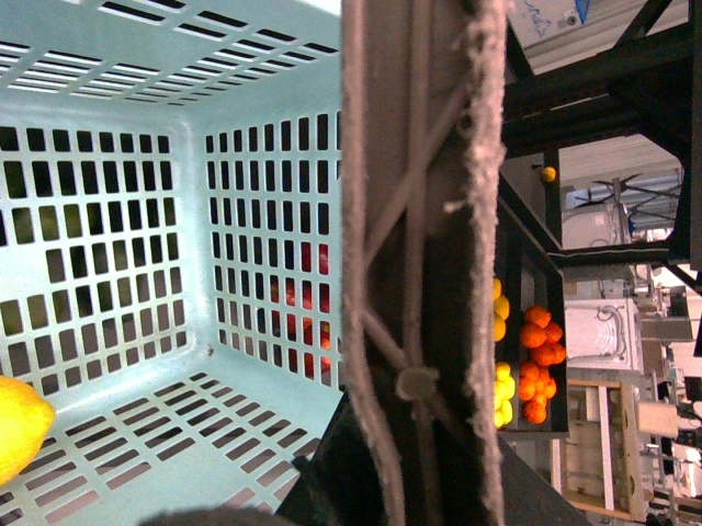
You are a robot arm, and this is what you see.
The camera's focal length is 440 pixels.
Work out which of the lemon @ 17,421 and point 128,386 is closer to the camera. The lemon @ 17,421.
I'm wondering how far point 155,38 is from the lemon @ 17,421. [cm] Roughly 21.9cm.
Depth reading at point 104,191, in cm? Roughly 30.0cm.
